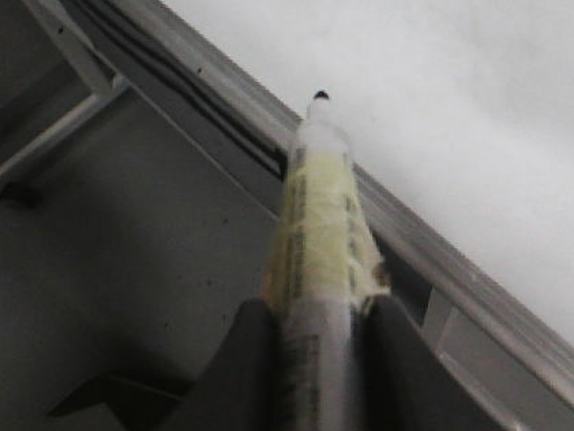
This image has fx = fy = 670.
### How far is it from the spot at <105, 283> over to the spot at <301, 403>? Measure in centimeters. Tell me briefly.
The real-world distance between the spot at <105, 283> and the spot at <301, 403> is approximately 114.5 cm.

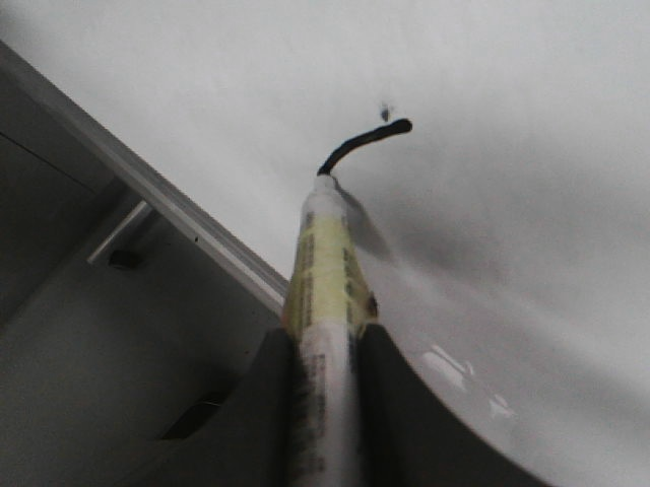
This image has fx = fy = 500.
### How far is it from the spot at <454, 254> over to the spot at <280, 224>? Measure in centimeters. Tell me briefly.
The real-world distance between the spot at <454, 254> and the spot at <280, 224> is approximately 7.5 cm.

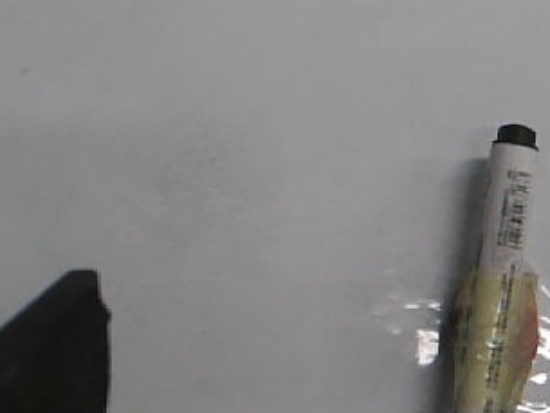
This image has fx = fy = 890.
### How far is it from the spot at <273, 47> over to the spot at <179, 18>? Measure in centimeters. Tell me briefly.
The real-world distance between the spot at <273, 47> and the spot at <179, 18> is approximately 3.5 cm.

